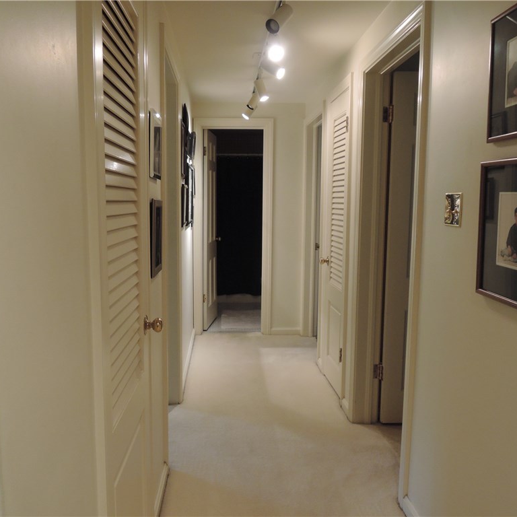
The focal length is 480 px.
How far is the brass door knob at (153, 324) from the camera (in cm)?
166.6
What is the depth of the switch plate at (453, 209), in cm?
167.0
